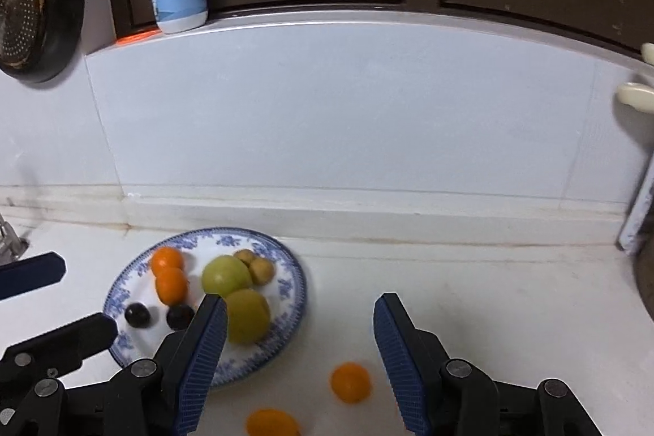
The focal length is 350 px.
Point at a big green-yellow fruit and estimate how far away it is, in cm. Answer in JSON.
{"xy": [224, 276], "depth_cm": 31.5}
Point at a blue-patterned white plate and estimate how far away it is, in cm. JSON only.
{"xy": [287, 294], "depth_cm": 33.6}
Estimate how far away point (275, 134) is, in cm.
36.6
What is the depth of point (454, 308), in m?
0.315
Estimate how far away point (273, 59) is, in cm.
31.8
